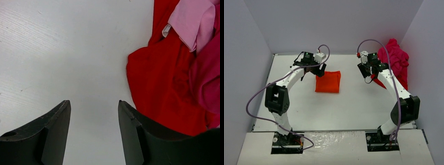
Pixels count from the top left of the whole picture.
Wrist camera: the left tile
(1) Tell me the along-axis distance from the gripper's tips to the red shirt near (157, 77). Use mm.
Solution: 125 mm
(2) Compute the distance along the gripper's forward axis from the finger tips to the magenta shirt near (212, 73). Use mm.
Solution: 116 mm
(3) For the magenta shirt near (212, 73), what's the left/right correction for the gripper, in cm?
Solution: right by 20.7 cm
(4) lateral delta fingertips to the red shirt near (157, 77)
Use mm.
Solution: right by 120 mm
